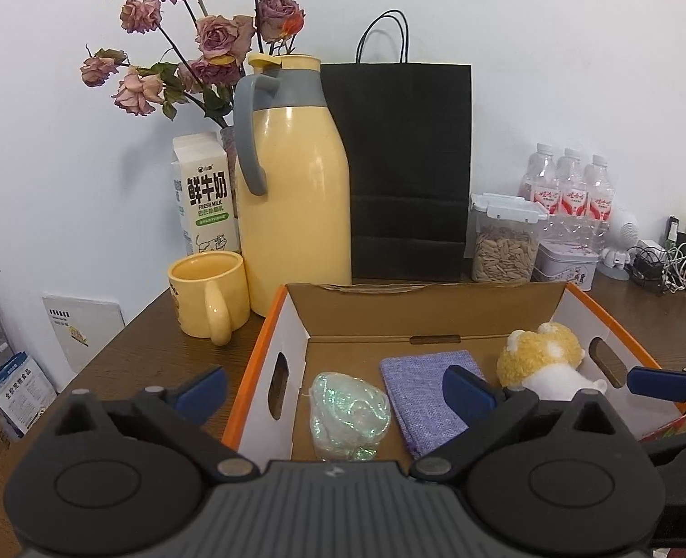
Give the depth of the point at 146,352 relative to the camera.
~0.343 m

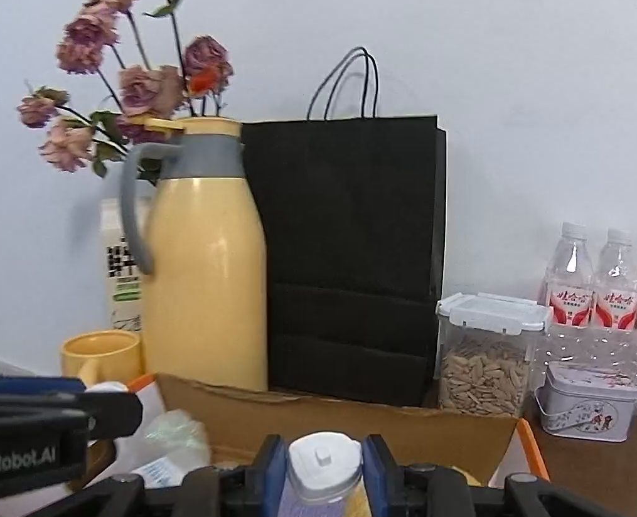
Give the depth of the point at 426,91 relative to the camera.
~0.582 m

